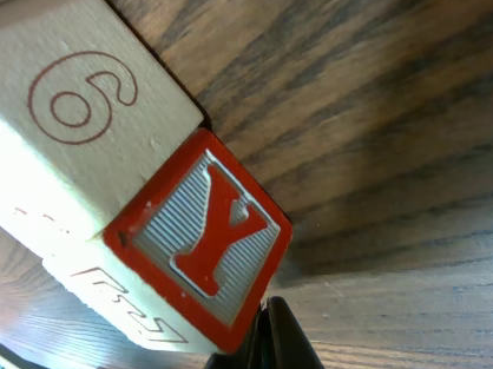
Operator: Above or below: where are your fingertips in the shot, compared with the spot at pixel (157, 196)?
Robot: Below.
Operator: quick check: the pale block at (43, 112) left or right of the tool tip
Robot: Left.
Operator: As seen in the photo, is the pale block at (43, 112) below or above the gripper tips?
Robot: Above.
